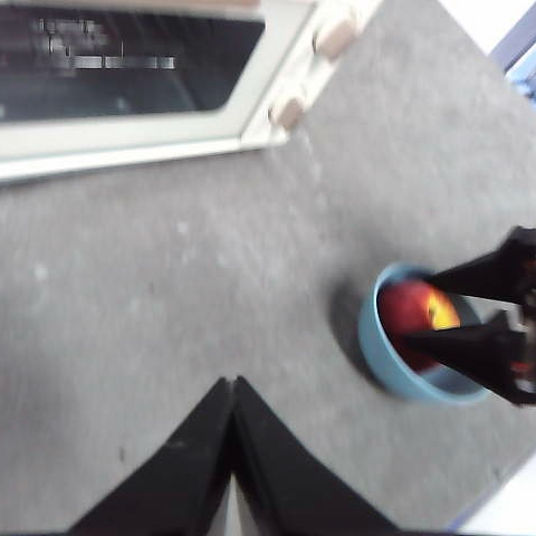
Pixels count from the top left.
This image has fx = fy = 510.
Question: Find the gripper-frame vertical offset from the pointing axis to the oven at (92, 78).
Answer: Up by 7.1 cm.

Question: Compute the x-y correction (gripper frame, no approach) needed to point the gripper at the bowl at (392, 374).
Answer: Right by 12.5 cm, down by 14.8 cm.

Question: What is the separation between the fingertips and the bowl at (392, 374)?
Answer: 30.9 cm.

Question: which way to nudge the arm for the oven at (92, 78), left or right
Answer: Left.

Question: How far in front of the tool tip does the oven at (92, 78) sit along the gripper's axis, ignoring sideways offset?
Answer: 25.0 cm.

